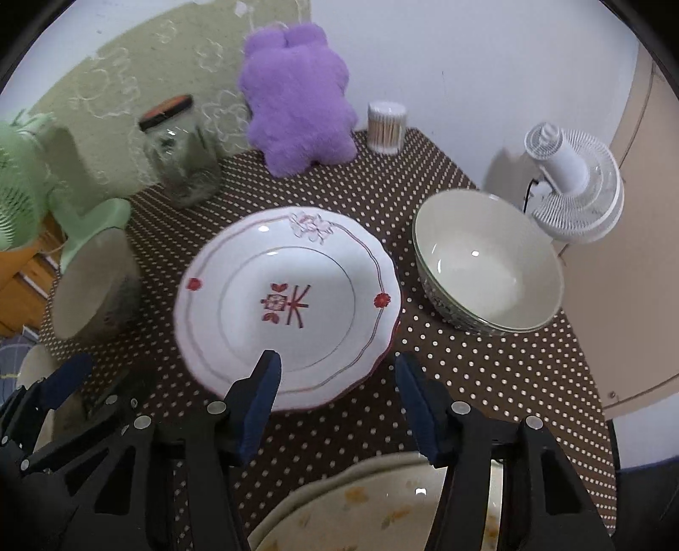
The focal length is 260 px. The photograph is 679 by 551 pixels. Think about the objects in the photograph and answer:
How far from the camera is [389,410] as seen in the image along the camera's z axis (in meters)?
0.169

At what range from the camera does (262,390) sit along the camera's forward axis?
92mm

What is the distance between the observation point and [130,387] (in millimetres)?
90

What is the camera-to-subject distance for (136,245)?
26.7cm

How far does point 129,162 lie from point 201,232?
24.0cm

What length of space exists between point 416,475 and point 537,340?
0.171 metres

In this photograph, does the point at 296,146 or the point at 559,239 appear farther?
the point at 559,239

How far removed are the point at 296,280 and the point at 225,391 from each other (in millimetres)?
109

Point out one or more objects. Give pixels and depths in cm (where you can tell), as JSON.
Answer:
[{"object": "red-patterned plate", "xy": [287, 306], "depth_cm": 20.9}, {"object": "white fan", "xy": [573, 185]}, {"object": "polka-dot tablecloth", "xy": [489, 381], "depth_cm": 17.4}, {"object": "orange-flowered plate", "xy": [382, 508], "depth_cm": 9.7}]

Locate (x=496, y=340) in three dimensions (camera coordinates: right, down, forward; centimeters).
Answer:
(13.7, 4.3, 19.2)

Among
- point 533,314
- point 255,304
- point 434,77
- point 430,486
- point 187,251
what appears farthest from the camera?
point 434,77

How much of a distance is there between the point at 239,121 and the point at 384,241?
298 mm

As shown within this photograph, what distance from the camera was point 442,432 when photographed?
0.068 metres

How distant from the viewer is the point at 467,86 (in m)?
0.334

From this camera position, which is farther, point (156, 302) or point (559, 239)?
point (559, 239)

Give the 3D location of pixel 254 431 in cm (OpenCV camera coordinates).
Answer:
(-2.8, 4.9, 7.7)

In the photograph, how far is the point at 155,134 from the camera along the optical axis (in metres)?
0.193

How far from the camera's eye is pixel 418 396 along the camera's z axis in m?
0.086
